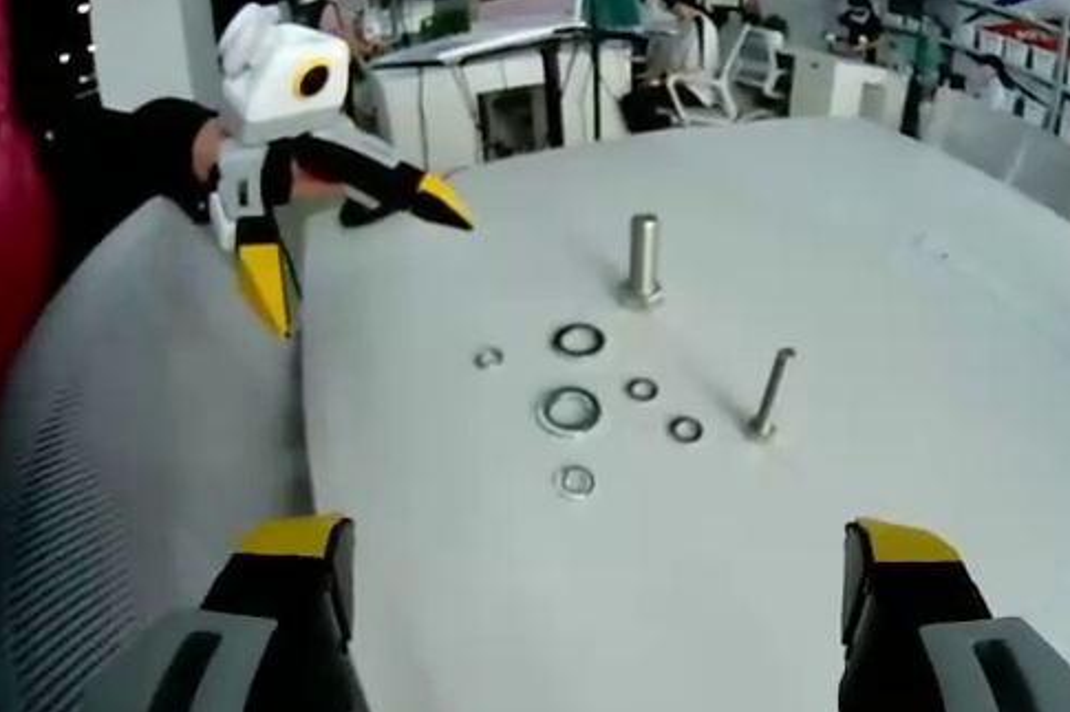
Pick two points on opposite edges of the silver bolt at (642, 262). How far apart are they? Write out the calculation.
True span ≈ 6.7 cm
Endpoints: (642, 214), (642, 309)
Span in the image = 309 - 214 = 95 px
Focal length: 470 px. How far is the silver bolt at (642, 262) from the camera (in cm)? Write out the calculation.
Depth = focal length * true span / span in the image = 470 * 6.7 / 95 = 33.1 cm
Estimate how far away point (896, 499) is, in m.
0.194
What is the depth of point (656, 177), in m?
0.551
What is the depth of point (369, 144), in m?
0.287
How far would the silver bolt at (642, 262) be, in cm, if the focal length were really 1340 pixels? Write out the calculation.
Depth = focal length * true span / span in the image = 1340 * 6.7 / 95 = 94.5 cm
